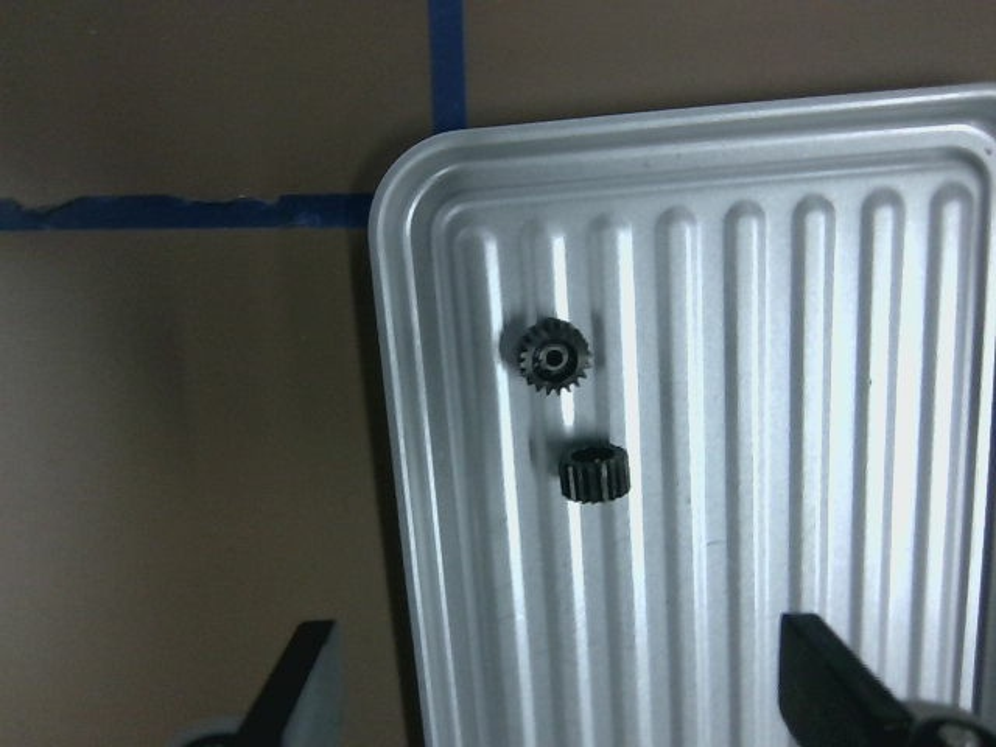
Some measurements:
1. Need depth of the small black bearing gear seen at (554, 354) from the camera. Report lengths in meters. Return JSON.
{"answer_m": 0.216}
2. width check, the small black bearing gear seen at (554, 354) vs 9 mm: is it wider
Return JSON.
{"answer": true}
